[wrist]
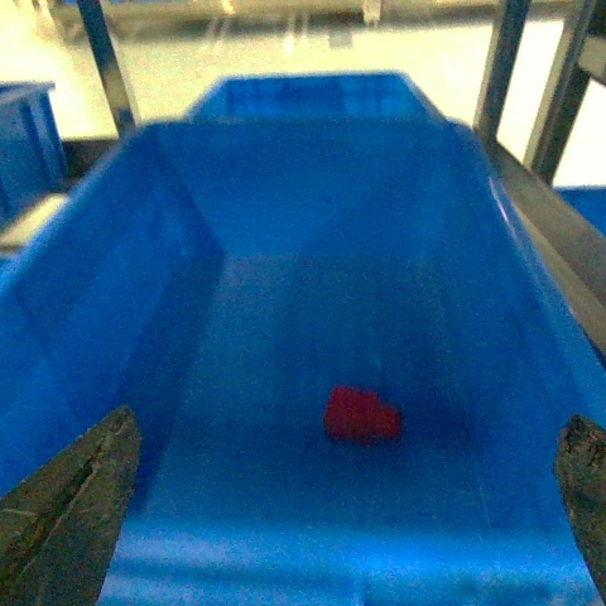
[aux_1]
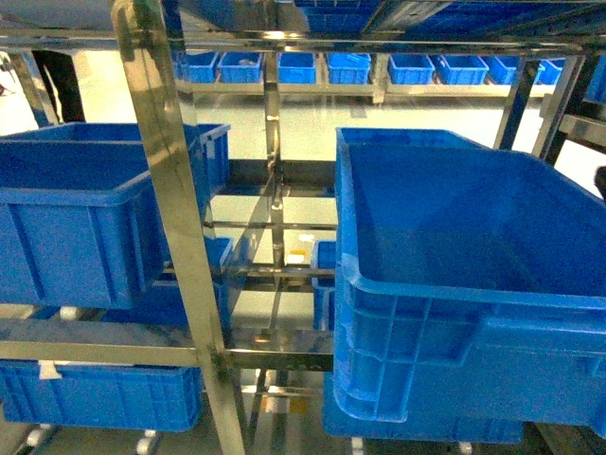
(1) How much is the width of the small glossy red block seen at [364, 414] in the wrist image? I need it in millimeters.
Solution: 42
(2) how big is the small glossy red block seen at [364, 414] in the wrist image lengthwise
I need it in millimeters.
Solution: 60
